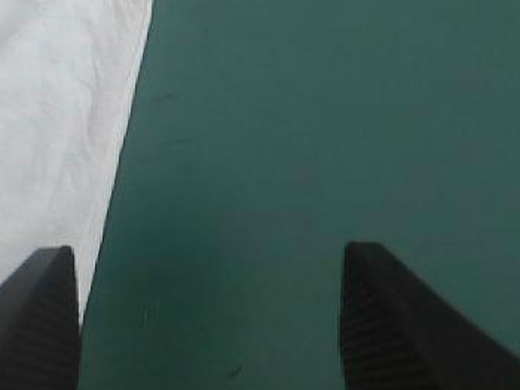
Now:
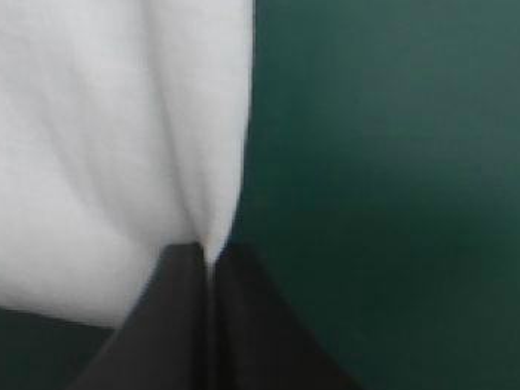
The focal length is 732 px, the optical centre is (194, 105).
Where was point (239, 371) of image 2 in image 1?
on the gripper
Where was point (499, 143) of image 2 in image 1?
[294, 303]
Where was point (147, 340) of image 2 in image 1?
on the gripper
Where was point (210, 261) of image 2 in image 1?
on the gripper
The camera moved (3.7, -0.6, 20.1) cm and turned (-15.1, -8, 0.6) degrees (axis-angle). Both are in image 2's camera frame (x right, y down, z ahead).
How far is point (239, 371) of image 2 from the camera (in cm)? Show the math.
Same point in image 1: it moves with the camera, so can't triangulate
Estimated depth ≈ 8.2 cm
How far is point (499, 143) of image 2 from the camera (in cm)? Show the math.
Same point in image 1: (294, 303)
Lens distortion: small
With the camera's turn undone = (294, 303) rotated by (15.1, 8, -0.6) degrees = (397, 106)
Parallax in x = 397 − 499 = -102 px
Pixels from centre = 397 − 194 = 203 px
Depth = (focal length × move right − pixels from centre × move ahead) ÷ parallax = (732 × 3.7 − 203 × 20.1) ÷ (-102) = (2708.4 − 4080.3) ÷ (-102) = -1371.9 ÷ (-102) = 13.5 cm
